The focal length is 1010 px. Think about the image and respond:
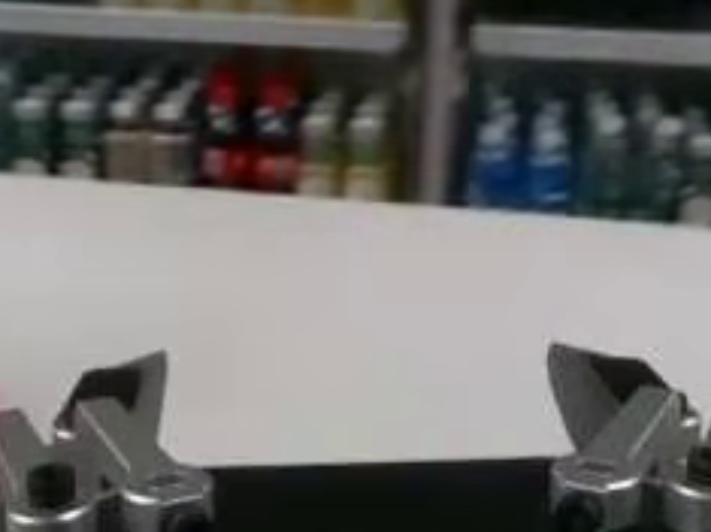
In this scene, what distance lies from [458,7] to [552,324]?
2.804ft

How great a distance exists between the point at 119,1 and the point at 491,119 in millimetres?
570

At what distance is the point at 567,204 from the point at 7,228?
1.02 metres

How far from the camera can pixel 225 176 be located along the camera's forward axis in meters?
1.48

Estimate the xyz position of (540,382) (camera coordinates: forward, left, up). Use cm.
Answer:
(44.4, -8.2, -5.1)

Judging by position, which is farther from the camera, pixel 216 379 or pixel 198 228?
pixel 198 228

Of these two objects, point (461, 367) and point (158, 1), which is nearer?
point (461, 367)

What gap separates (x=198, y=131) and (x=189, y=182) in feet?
0.27

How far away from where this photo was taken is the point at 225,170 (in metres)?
1.48

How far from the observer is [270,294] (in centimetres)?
51.0

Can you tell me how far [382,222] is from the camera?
1.940 ft

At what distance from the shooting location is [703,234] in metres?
0.58

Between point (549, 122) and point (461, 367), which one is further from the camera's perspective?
point (549, 122)

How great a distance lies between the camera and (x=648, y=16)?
1350 millimetres

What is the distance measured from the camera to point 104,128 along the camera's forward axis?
1.50 m

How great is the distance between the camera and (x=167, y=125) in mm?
1473

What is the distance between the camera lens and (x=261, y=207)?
1.989 feet

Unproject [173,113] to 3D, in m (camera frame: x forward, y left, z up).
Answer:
(1.473, 0.265, 0.225)

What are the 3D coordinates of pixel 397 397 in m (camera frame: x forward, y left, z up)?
(0.433, -0.019, -0.056)

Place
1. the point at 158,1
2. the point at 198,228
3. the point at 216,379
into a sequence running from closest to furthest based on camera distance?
the point at 216,379 → the point at 198,228 → the point at 158,1

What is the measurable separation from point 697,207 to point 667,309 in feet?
3.22

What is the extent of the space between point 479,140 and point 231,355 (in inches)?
40.76

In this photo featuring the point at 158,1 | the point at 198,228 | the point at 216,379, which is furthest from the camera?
the point at 158,1
